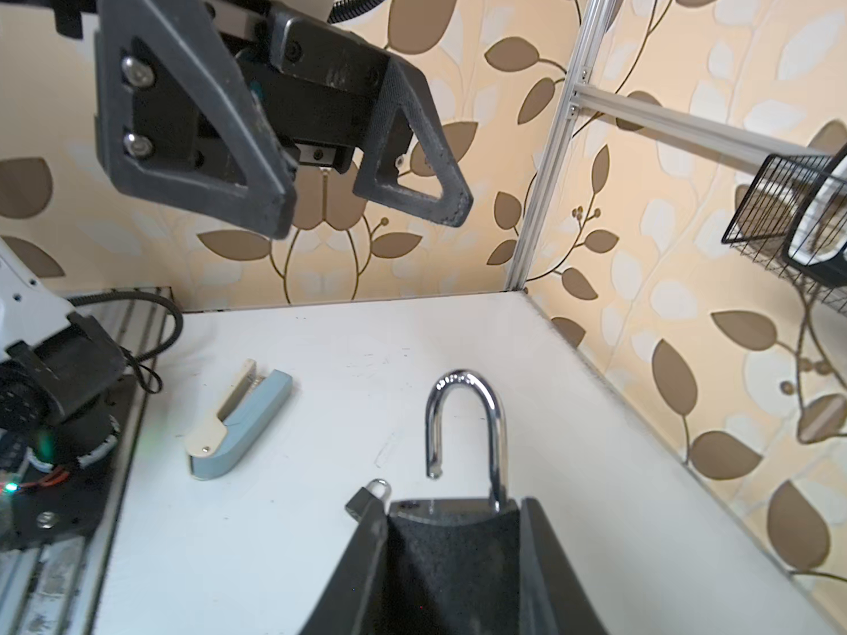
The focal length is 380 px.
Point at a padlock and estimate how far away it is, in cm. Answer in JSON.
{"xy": [454, 539], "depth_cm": 8.7}
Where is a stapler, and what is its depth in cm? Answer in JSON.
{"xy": [222, 437], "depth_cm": 42.9}
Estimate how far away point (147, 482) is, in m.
0.412
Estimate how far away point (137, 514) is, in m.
0.385
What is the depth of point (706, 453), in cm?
59.4
